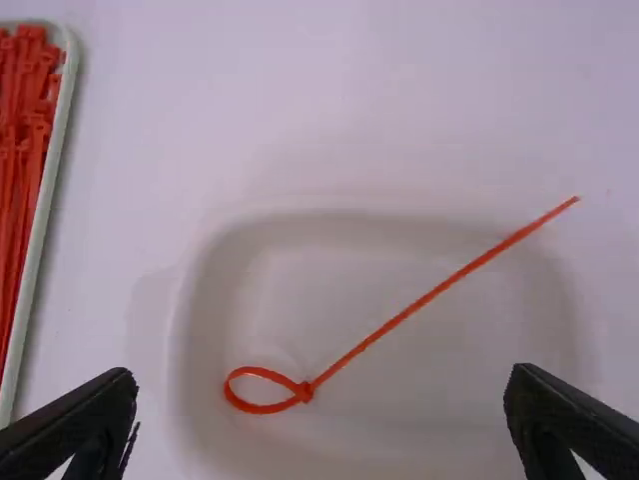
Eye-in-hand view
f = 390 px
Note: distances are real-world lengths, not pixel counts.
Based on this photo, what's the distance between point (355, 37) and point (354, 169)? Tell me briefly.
Just about 88 millimetres.

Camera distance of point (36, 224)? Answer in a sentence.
I'd estimate 250 millimetres.

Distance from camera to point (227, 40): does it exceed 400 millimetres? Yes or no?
No

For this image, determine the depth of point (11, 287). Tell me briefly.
Looks like 248 millimetres.

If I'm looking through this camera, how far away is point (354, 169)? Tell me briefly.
233 millimetres or so.

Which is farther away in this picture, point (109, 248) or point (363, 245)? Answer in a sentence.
The more distant is point (109, 248).

